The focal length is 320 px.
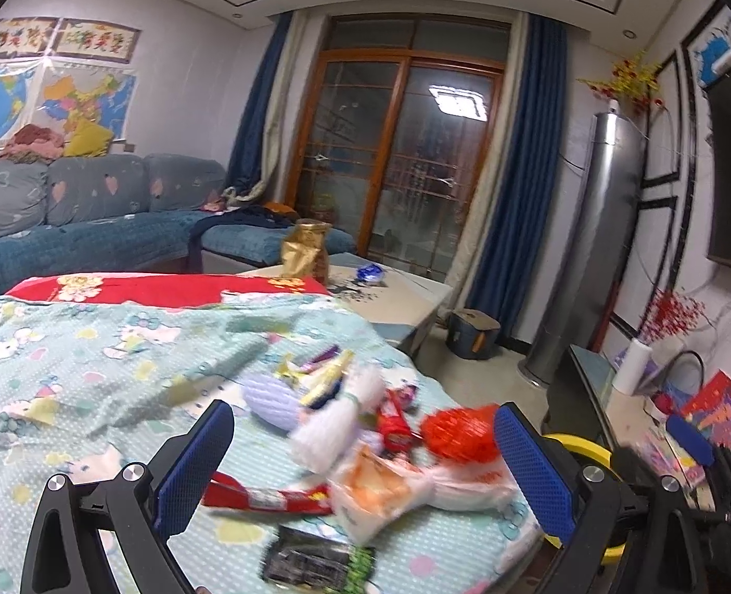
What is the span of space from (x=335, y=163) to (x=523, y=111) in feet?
5.44

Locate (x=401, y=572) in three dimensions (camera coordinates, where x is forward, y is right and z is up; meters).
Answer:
(0.168, 0.027, -0.202)

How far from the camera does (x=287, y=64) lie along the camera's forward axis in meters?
2.33

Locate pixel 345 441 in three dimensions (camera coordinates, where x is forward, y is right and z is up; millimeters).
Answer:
(235, -16, -114)

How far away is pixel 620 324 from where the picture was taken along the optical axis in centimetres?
143.7

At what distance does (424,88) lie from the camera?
2250mm

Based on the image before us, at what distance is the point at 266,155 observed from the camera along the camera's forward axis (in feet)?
8.27

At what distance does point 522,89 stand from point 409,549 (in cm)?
246.5

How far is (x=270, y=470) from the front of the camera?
0.24 meters

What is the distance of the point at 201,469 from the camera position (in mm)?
75

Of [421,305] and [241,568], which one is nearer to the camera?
[241,568]

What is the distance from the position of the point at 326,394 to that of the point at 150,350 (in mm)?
234

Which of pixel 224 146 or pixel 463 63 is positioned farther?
pixel 224 146

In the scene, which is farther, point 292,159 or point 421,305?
point 292,159

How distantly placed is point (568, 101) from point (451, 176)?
117.7 cm

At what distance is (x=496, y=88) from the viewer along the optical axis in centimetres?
197.8

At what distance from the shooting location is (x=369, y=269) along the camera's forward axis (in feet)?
4.85

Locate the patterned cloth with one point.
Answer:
(81, 381)
